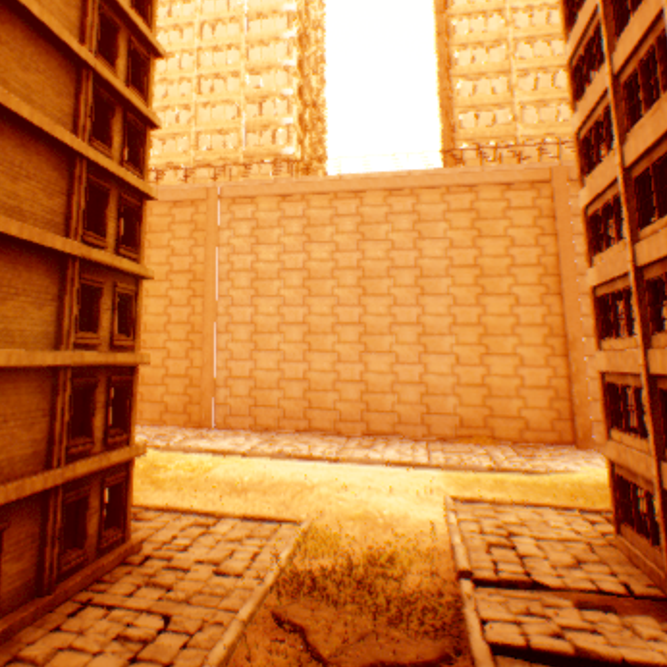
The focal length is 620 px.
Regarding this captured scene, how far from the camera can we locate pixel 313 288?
46181mm

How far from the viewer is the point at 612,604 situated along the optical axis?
1898cm

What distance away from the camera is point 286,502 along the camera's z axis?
2895cm

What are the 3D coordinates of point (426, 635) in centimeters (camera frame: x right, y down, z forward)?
(198, 690, 1673)

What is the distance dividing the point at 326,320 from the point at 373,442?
8984 mm

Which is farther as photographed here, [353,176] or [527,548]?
[353,176]

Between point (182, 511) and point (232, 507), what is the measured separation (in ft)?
7.74

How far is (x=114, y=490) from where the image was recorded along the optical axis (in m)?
21.2

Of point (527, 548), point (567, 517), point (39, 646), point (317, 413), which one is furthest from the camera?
point (317, 413)

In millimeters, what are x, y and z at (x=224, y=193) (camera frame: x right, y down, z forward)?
(-8691, -11101, 47016)

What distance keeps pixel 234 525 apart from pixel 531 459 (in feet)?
62.8

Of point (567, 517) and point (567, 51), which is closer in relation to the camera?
point (567, 51)

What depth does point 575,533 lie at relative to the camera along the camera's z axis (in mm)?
25877

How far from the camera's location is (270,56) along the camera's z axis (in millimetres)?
56911

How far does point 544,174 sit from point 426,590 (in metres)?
33.2

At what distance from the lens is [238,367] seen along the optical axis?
1837 inches

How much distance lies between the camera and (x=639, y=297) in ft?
64.6

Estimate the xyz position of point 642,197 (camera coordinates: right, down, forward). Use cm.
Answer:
(902, -424, 1972)

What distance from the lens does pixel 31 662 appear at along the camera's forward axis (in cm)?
1382

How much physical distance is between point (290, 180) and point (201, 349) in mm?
14706

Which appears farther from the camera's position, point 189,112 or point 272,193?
point 189,112

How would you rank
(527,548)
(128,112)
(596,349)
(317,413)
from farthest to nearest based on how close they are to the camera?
1. (317,413)
2. (596,349)
3. (527,548)
4. (128,112)

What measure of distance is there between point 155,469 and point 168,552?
37.2ft
